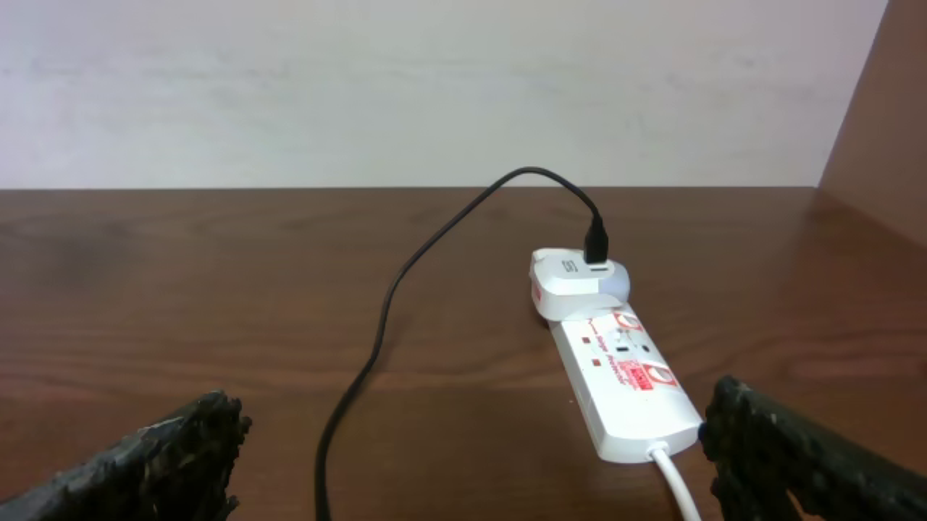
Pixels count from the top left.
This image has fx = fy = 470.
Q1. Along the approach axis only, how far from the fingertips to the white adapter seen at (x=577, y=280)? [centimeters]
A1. 22.8

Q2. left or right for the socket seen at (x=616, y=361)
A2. right

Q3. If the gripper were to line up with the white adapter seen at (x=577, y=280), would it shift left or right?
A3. right

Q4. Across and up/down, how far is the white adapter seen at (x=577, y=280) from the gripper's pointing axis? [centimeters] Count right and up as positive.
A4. [8.3, -8.3]

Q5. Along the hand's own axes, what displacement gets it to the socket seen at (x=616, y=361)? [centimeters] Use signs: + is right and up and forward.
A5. [10.2, -11.8, 18.0]

